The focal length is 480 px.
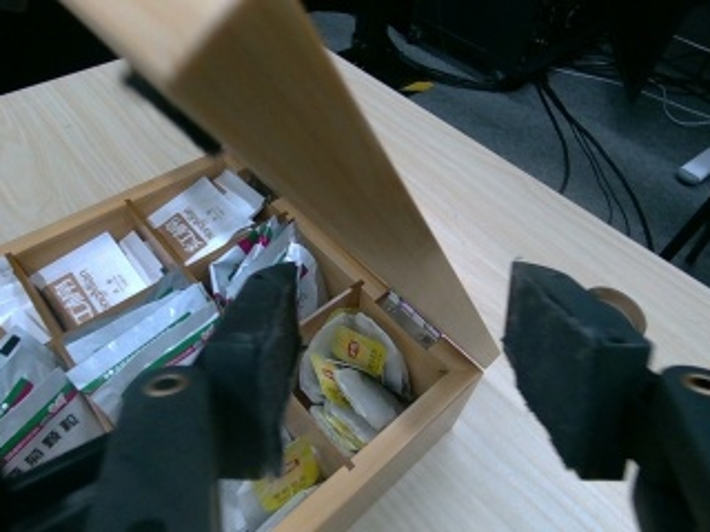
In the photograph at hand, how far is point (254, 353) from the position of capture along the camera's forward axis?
0.228 feet

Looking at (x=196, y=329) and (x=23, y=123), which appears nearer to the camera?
(x=196, y=329)

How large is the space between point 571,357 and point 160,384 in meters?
0.061

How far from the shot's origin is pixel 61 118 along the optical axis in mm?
468

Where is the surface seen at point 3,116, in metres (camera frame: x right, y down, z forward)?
(-0.340, -0.145, 0.466)

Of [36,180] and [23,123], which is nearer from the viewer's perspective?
[36,180]

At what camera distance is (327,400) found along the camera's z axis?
0.256 meters

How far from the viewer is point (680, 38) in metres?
1.905

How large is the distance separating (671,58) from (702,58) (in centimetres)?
11.2

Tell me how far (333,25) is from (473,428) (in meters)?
1.810

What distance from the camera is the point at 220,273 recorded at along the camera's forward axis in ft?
0.895

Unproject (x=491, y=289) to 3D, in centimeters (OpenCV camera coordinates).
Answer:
(10.4, 1.8, 36.6)

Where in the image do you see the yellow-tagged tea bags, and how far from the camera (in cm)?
[353, 371], 26.3 cm

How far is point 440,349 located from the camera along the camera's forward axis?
9.68 inches

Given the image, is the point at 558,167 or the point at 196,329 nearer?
the point at 196,329

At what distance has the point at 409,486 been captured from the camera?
0.273 meters

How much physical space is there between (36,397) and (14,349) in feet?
0.083

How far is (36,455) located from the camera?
0.693 ft
